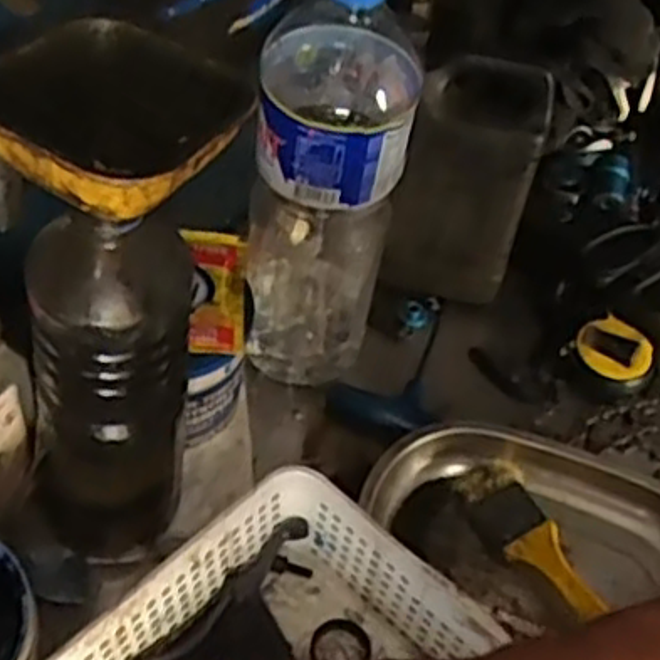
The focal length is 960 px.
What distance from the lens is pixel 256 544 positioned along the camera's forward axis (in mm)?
561

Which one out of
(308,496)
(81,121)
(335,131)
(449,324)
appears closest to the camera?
(81,121)

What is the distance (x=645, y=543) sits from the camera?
2.005ft

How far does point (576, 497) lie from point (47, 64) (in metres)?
0.42

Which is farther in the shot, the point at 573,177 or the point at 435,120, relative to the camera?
the point at 573,177

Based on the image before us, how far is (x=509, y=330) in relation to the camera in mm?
722

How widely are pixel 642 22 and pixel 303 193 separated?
35.1cm

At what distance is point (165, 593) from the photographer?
1.664 ft

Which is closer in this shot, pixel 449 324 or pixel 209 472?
pixel 209 472

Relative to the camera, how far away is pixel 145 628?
0.51m

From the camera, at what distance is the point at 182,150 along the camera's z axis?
1.303ft

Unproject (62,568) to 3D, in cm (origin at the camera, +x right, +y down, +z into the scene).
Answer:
(-15.5, 13.8, 56.4)

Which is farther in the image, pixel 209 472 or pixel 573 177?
pixel 573 177

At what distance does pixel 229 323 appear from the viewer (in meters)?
0.58

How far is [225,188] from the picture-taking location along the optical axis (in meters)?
0.69

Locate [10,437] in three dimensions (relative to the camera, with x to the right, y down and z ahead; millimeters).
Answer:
(-174, 58, 527)

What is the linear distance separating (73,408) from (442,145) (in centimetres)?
31.3

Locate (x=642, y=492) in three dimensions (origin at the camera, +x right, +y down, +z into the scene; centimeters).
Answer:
(19.5, 10.1, 61.5)

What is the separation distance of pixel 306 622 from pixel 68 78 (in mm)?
343

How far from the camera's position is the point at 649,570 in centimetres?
61.0

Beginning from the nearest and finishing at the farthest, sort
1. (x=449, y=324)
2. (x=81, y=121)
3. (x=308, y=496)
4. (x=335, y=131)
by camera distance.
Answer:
(x=81, y=121)
(x=335, y=131)
(x=308, y=496)
(x=449, y=324)

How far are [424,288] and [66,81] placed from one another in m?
0.39

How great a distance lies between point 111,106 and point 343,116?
14.2 cm
